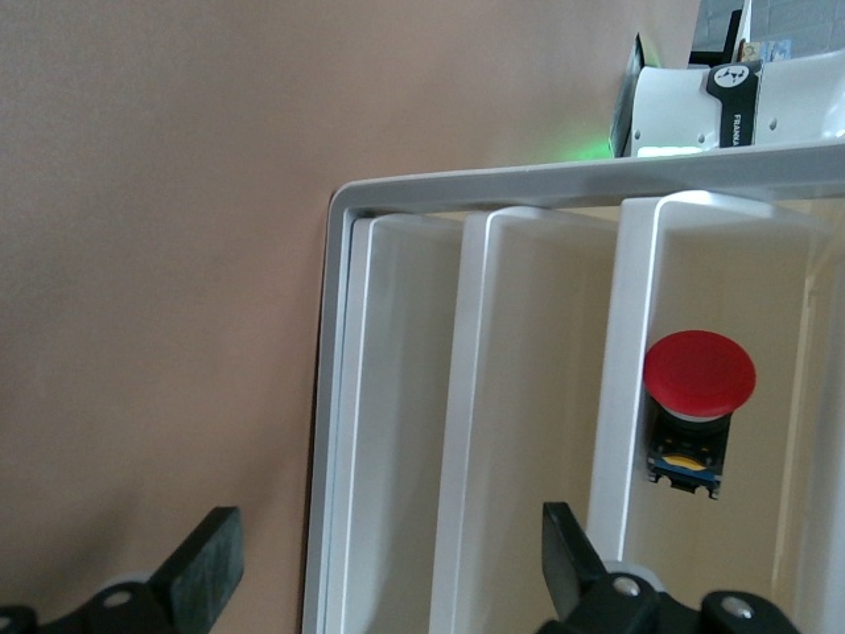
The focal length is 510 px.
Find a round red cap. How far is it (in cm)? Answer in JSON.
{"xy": [700, 373], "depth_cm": 19.3}
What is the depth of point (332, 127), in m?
0.254
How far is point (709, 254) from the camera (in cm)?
22.2
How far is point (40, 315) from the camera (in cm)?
16.1
